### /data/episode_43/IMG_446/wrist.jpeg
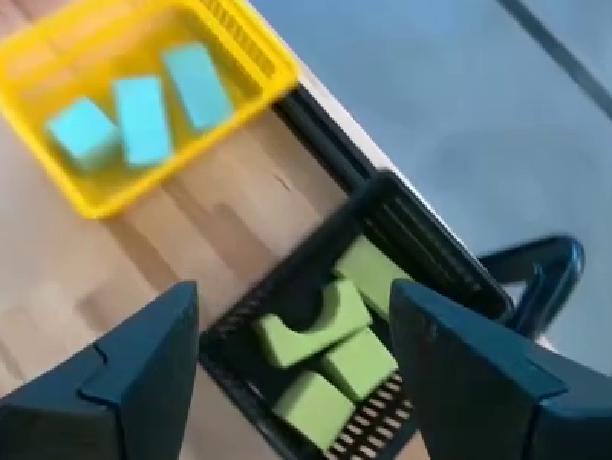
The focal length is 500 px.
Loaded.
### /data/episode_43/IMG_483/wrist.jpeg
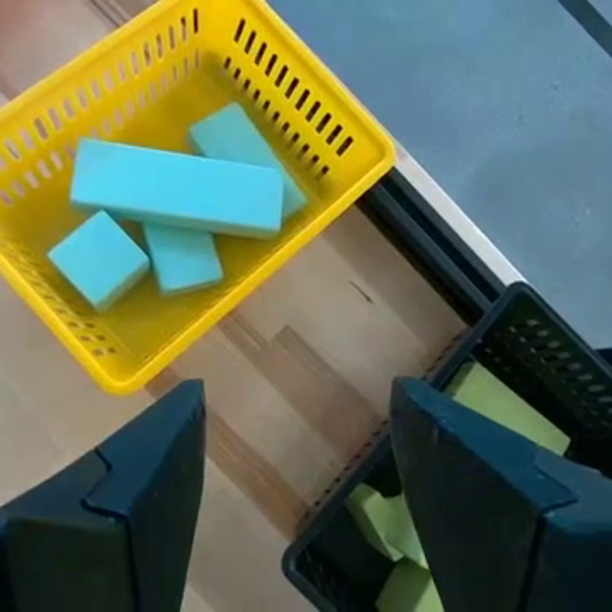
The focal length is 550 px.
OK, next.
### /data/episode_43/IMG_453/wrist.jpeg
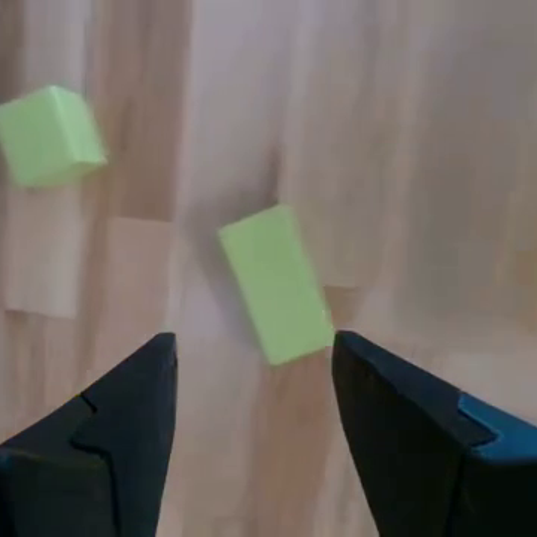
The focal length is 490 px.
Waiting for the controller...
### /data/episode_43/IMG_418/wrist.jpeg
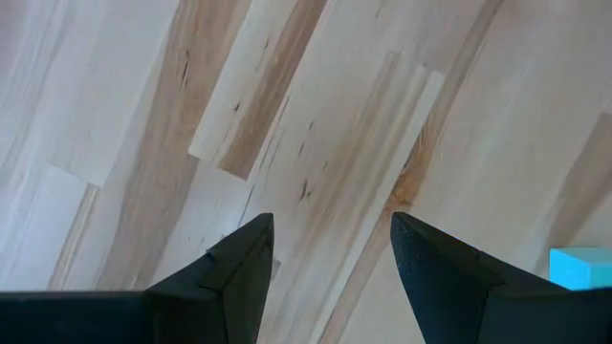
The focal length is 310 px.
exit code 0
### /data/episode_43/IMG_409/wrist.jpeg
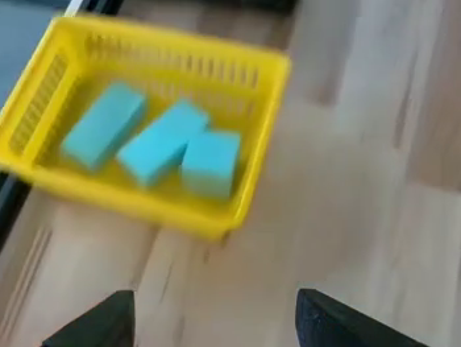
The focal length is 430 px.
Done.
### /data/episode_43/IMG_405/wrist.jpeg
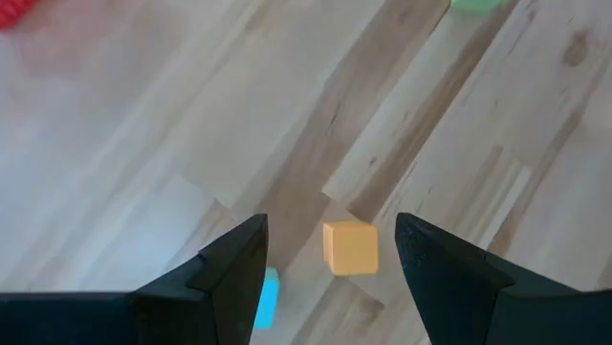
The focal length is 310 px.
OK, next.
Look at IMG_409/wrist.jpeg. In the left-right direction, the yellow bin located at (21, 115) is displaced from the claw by 10.9 centimetres to the left.
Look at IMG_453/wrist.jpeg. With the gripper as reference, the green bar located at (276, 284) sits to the right.
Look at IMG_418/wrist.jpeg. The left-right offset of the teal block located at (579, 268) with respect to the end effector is 14.1 centimetres to the right.
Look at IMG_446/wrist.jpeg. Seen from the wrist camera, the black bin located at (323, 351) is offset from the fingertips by 3.1 centimetres to the right.
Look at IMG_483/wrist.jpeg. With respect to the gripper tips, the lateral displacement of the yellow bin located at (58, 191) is 10.0 centimetres to the left.
